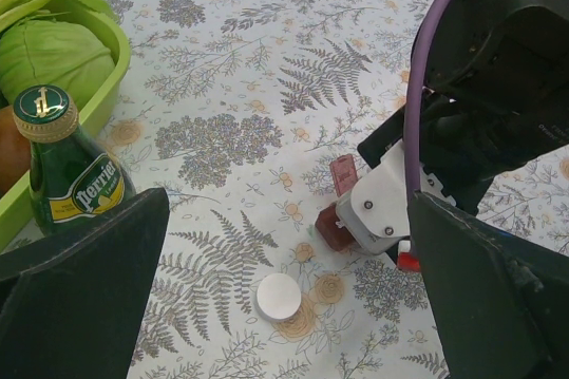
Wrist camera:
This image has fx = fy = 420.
From the wrist camera, does the green Perrier bottle show up left or right of the gripper?
1: left 2: right

1

From the jaws, how far left or right is the white cap at x=278, y=294?

left by 1.1 cm

Approach-axis distance from fingertips to the white cap at x=278, y=294, please.
1: 3.4 cm 2: 4.9 cm 3: 7.0 cm

2

